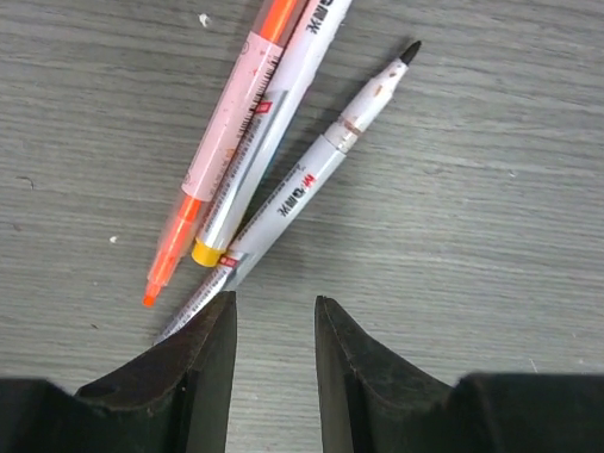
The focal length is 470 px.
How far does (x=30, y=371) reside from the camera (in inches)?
6.62

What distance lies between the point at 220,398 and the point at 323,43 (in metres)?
0.094

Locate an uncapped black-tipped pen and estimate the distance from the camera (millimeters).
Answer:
(316, 165), 139 millimeters

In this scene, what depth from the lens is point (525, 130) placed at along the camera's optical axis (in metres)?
0.151

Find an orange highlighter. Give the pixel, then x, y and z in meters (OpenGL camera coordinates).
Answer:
[238,105], at (-0.018, 0.033, -0.130)

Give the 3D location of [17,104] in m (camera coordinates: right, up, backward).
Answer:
(-0.081, 0.035, -0.130)

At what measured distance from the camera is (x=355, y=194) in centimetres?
15.3

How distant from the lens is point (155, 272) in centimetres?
14.8

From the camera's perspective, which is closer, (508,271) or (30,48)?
(30,48)

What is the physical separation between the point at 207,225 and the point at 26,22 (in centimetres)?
7.3

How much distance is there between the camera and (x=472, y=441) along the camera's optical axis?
36 millimetres

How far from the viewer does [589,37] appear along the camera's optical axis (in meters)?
0.141

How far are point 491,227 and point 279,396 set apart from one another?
0.104 metres

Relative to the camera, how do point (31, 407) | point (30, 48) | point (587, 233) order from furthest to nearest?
point (587, 233), point (30, 48), point (31, 407)

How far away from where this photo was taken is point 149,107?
0.441 ft

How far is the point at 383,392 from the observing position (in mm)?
73

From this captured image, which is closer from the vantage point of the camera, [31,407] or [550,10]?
[31,407]

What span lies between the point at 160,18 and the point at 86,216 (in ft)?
0.210

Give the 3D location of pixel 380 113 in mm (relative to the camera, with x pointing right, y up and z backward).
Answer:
(23, 34, -143)
